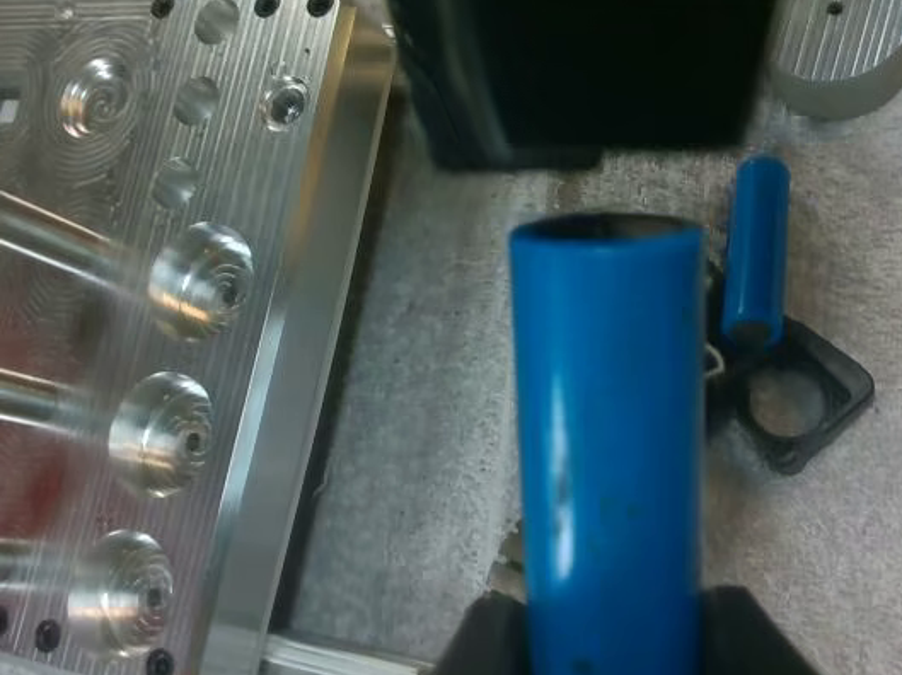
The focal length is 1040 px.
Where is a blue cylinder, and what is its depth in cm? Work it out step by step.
Location: (756, 261)
Opposite edges: (750, 350), (762, 156)
Size in pixels = √((762 − 750)² + (350 − 156)²) = 194 px
Real size ≈ 6.1 cm
Depth = focal length × real size / size in pixels = 1040 × 6.1 / 194 = 32.7 cm
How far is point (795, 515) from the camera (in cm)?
31.3
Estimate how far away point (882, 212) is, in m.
0.32
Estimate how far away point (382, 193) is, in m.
0.40
